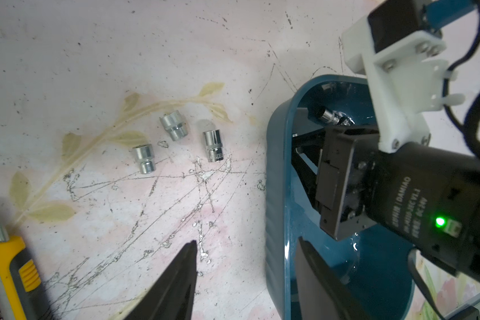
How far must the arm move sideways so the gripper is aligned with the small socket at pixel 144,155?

Left 3.5 in.

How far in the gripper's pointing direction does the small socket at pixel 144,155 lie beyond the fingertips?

3.2 in.

